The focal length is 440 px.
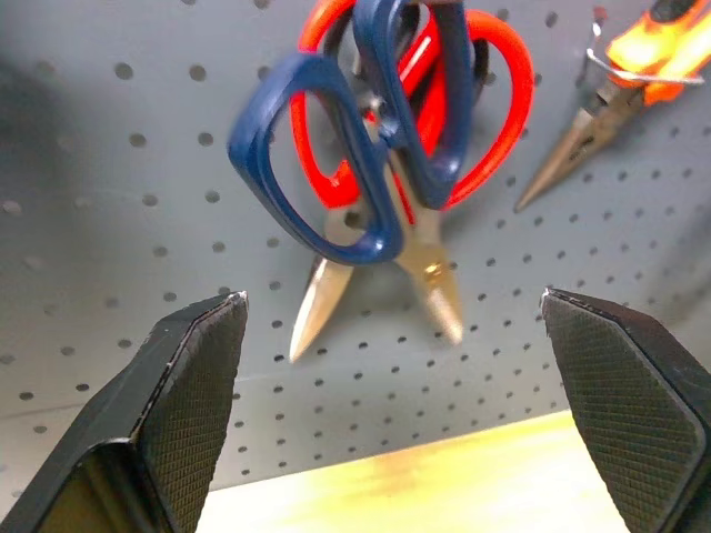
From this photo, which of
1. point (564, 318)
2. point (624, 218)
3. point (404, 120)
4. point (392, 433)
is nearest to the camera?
point (564, 318)

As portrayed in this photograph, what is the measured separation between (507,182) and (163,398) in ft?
0.662

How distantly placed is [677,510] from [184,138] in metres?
0.182

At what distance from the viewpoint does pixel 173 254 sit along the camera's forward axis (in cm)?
20.0

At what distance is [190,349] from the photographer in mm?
73

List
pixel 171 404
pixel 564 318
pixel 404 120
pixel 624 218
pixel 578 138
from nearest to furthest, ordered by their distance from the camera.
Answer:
pixel 171 404 < pixel 564 318 < pixel 404 120 < pixel 578 138 < pixel 624 218

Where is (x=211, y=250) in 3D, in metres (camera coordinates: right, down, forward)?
(-0.065, -0.010, 0.202)

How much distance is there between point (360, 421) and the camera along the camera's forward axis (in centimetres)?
30.0

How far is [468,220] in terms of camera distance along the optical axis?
0.229m

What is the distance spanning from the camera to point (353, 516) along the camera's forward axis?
0.283 meters

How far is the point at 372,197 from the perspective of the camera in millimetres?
149

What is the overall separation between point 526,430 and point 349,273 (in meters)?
0.246

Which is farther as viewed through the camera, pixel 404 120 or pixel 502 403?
pixel 502 403

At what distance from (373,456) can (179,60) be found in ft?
0.926

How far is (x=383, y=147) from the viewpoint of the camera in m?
0.146

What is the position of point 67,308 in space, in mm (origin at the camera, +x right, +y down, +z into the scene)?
(-134, 17, 204)

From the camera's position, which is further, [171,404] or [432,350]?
[432,350]

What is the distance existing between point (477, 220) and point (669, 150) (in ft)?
0.386

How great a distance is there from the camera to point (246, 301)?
107 mm

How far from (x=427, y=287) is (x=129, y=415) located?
0.576 ft

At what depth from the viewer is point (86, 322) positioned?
21.0 cm

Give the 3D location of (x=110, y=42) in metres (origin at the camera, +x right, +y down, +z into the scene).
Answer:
(-0.085, -0.081, 0.151)
